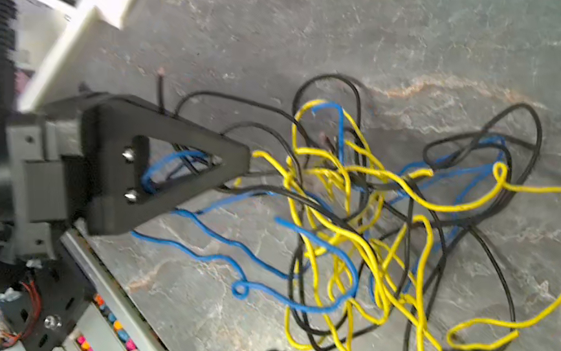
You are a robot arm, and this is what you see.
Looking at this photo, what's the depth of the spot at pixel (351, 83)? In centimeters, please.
Looks like 36.1 centimeters.
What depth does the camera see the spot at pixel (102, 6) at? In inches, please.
Close to 9.3 inches.
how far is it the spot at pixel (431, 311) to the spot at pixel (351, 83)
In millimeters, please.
Around 179 millimeters, point to point.
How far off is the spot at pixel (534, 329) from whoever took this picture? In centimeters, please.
Depth: 24.9 centimeters.
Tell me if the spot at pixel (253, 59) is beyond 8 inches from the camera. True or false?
True
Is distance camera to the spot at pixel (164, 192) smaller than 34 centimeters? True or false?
True
